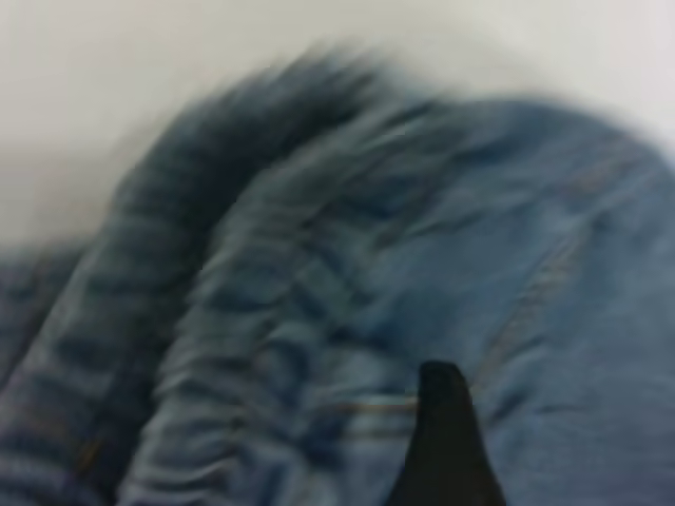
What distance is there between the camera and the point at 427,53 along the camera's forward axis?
197 mm

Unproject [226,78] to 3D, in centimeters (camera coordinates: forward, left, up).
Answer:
(16.8, 3.1, 4.7)

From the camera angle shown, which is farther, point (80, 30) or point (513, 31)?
point (513, 31)

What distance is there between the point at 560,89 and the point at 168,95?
0.428ft

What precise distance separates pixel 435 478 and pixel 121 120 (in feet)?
0.370

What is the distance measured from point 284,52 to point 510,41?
0.080 metres

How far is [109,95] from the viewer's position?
15.4 centimetres

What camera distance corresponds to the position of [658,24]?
0.243 meters

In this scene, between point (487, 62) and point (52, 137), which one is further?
point (487, 62)

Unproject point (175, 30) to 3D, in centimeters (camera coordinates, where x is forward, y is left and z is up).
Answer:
(16.4, 4.2, 5.8)

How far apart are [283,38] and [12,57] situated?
6.7cm

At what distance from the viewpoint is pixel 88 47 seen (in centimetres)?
15.4

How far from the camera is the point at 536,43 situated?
216 millimetres

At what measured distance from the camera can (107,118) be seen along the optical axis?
0.153m

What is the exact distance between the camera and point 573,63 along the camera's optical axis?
22.2cm

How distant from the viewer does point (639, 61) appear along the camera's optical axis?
9.29 inches

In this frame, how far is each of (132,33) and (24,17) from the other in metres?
0.024

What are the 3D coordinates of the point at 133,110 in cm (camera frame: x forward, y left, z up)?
(15.6, 5.1, 3.6)

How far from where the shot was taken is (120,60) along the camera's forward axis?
0.513ft
